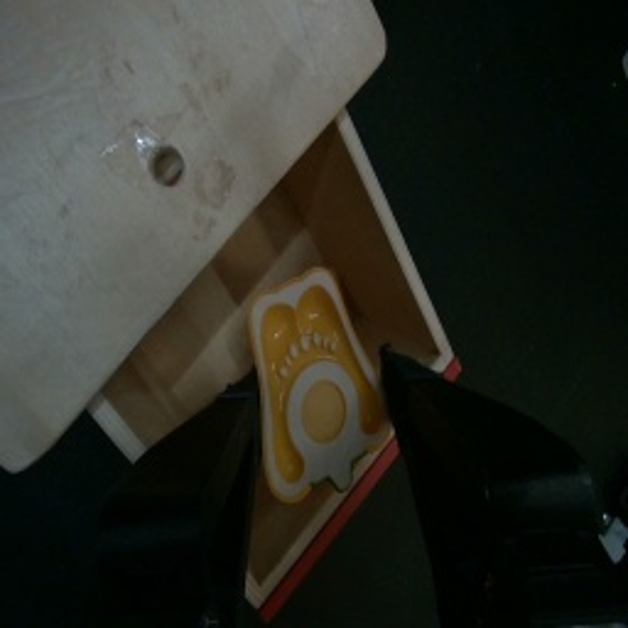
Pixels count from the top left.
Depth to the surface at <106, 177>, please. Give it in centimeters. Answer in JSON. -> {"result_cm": 8.7}
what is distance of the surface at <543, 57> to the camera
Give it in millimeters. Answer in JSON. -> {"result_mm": 228}
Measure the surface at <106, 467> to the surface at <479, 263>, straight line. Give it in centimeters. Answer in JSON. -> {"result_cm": 21.9}
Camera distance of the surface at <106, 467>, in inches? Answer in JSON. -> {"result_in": 7.2}
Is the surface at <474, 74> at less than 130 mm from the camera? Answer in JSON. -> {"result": false}
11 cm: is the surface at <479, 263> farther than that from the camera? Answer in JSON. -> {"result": true}
